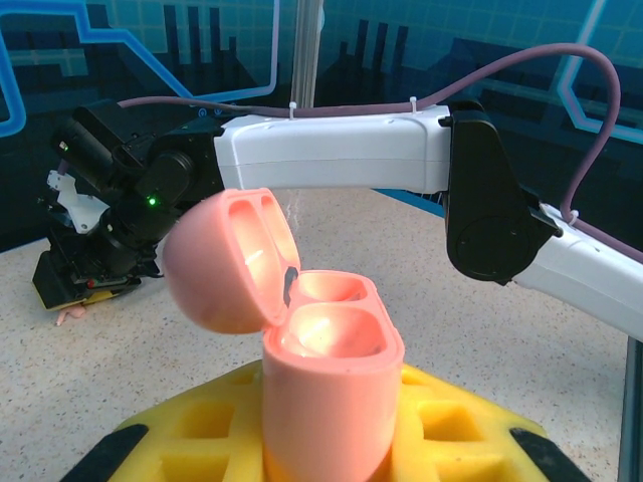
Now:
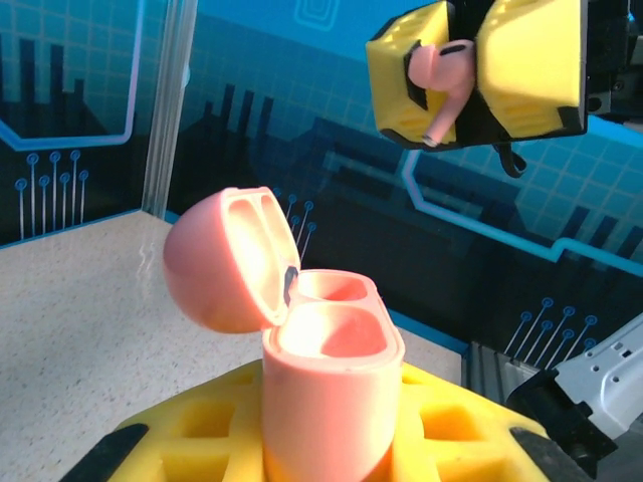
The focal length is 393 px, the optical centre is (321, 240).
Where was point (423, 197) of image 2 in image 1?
[585, 113]
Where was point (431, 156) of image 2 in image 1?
[597, 61]
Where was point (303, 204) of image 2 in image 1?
hidden
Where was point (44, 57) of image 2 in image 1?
[205, 20]
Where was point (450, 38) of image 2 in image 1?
out of view
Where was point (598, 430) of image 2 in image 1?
out of view
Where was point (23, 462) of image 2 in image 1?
[219, 339]
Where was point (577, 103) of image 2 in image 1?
out of view
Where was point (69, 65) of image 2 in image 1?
[224, 25]
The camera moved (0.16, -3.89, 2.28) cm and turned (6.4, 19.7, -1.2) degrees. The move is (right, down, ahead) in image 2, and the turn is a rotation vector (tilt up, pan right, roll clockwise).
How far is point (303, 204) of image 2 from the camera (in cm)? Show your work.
Same point in image 1: hidden, so can't triangulate
Estimated depth ≈ 77.5 cm
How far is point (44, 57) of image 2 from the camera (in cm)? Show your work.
Same point in image 1: (205, 20)
Lens distortion: small
Without the rotation = (205, 20) rotated by (-6.4, -19.7, 1.2) degrees = (53, 38)
Shift in y = 38 - 57 = -19 px
Pixels from centre = 38 - 240 = -202 px
Depth = (focal length · move down - pixels from centre · move ahead) / shift = (393 · (-3.89) - (-202) · 2.28) / (-19) = (-1528.77 - (-460.56)) / (-19) = -1068.21 / (-19) = 56.2 cm
